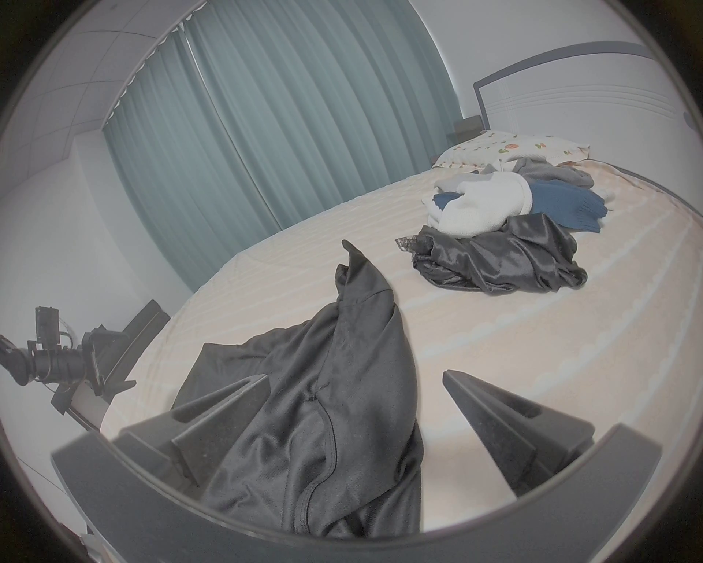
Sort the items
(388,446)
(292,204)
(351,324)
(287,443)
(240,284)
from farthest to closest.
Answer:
1. (292,204)
2. (240,284)
3. (351,324)
4. (287,443)
5. (388,446)

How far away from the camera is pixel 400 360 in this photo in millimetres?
172

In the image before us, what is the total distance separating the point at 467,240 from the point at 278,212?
5.160 feet

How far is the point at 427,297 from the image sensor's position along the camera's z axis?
245mm

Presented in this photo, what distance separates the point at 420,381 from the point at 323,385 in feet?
0.336

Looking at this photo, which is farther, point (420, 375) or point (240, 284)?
point (240, 284)

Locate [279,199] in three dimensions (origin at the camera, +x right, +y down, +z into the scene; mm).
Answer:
(-590, -680, 1440)

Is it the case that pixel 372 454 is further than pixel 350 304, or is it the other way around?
pixel 350 304

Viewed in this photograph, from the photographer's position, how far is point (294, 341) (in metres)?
0.260

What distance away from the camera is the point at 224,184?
134.5cm

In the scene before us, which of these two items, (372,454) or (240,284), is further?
(240,284)

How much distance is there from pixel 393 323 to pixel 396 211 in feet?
1.526

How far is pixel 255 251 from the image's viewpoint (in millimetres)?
1051

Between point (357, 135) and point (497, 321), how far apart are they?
1.478 metres

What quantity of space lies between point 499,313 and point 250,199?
1775 mm

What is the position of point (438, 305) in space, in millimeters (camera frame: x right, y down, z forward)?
(111, 30, 226)

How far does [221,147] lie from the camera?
1.165 m

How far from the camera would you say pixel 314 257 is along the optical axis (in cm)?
53.9

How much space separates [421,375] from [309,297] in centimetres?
25.9

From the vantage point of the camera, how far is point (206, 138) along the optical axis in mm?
1104

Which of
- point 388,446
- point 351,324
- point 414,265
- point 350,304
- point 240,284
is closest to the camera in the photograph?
point 388,446

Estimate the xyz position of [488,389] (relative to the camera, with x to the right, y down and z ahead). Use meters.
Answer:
(0.058, 0.046, 0.063)

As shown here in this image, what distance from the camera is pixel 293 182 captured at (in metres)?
1.364
